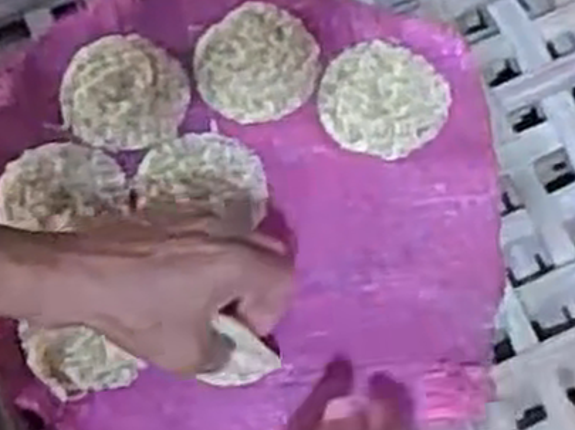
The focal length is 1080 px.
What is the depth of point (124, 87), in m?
0.69
